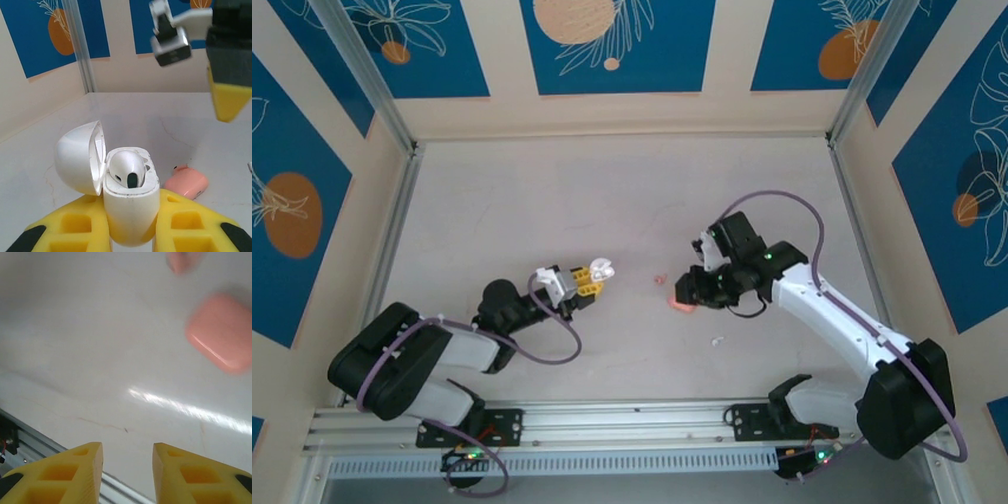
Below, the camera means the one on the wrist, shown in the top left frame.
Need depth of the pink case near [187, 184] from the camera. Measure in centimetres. 28.2cm
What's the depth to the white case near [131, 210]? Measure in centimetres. 6.5cm
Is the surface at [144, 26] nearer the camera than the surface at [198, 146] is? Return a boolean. false
